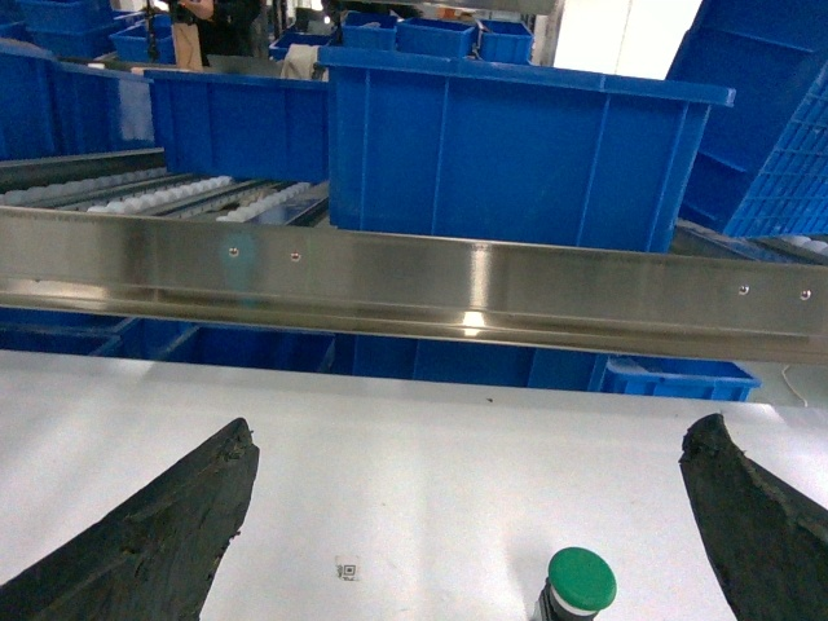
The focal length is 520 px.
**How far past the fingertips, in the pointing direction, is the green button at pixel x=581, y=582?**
3.8in

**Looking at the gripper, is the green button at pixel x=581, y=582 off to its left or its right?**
Right

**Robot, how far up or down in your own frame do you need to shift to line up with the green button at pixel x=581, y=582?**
Down by 7.7in

